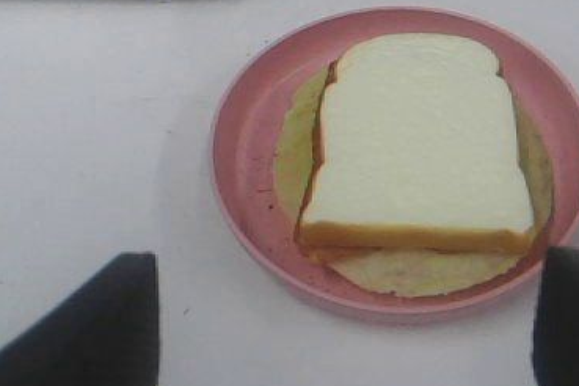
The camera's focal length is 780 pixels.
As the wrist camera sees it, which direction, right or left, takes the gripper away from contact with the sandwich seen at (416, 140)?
left

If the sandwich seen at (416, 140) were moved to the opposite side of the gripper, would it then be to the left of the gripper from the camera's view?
yes

